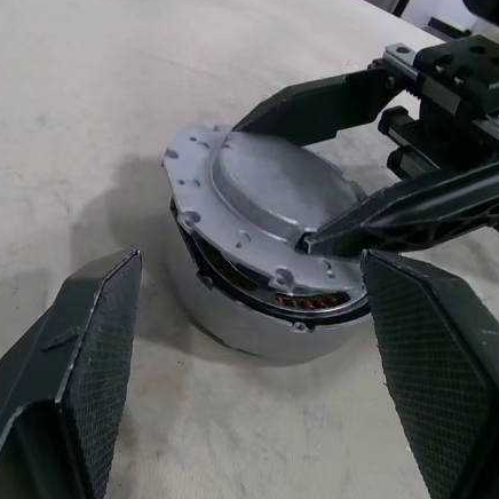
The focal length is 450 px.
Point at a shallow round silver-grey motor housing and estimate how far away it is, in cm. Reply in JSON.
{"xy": [250, 192], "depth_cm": 14.2}
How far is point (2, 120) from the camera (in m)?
0.212
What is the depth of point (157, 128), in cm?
23.9
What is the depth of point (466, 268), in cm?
23.8
